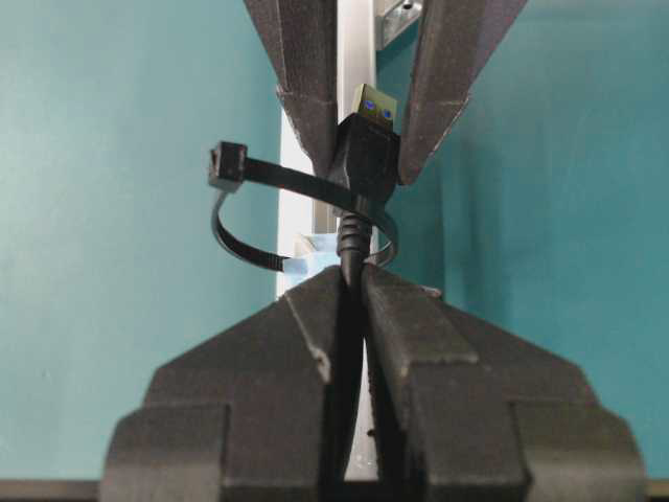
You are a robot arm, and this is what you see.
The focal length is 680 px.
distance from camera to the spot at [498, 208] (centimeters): 22
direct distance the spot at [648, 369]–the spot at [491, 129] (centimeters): 9
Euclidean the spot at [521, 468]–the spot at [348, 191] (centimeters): 7
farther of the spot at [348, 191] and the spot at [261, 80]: spot at [261, 80]
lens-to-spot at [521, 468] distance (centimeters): 8
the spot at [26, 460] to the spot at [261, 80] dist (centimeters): 15
